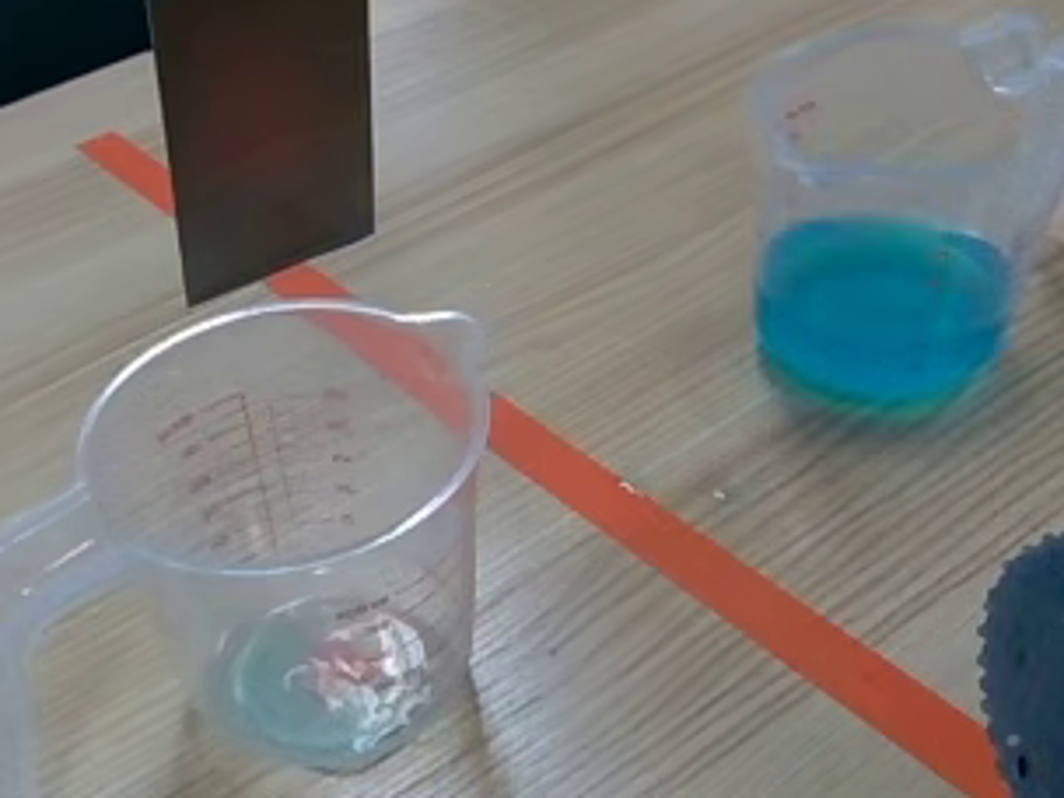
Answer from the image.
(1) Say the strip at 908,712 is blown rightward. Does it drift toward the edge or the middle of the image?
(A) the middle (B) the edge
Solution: B
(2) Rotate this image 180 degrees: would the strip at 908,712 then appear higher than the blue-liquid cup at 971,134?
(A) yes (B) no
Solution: A
